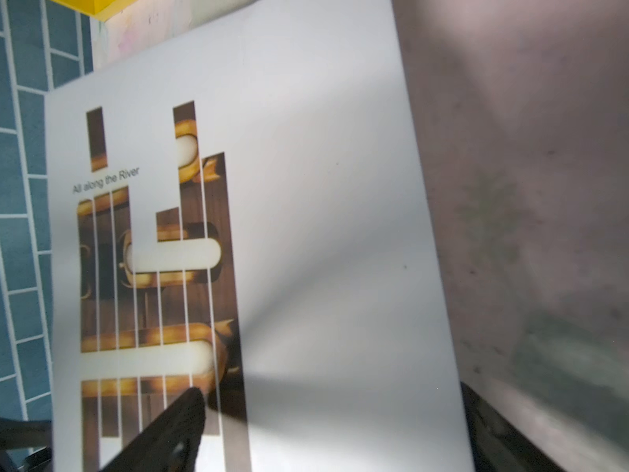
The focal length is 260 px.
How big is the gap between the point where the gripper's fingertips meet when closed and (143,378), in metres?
0.06

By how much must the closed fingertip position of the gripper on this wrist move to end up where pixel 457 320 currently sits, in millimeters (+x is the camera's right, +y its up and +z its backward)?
(60, 20, -19)

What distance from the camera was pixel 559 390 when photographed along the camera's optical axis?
0.294 ft

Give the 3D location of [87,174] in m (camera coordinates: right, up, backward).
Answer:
(-0.098, 0.025, -0.119)

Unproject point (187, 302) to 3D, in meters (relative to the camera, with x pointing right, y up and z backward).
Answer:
(-0.045, -0.022, -0.095)

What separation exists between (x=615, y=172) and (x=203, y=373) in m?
0.14

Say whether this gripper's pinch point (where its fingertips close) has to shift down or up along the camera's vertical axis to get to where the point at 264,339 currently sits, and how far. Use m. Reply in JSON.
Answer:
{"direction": "up", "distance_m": 0.024}

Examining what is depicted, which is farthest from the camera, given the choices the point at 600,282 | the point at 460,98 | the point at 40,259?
the point at 40,259

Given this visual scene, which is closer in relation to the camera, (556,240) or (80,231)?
(556,240)

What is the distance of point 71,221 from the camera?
119 millimetres

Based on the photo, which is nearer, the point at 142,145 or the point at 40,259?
the point at 142,145

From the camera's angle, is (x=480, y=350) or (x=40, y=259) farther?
(x=40, y=259)

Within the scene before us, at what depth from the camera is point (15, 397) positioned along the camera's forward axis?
506 millimetres

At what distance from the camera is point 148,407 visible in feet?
0.31

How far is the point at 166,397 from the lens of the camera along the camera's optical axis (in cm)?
9.2

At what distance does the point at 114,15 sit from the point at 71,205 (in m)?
0.38

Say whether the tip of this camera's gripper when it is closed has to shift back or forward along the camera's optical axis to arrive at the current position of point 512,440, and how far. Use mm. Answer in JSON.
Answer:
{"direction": "back", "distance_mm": 28}

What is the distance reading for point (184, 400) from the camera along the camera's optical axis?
0.276 ft

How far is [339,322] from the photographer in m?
0.08

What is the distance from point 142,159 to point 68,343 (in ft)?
0.25

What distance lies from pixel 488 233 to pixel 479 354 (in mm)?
47

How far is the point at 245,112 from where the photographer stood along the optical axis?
0.321ft

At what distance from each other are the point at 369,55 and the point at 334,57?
11mm

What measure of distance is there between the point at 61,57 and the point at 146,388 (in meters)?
0.61

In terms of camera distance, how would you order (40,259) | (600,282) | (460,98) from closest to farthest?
1. (600,282)
2. (460,98)
3. (40,259)

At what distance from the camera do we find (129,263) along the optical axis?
4.19 inches

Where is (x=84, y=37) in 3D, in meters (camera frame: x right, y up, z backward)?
(-0.390, 0.316, -0.479)
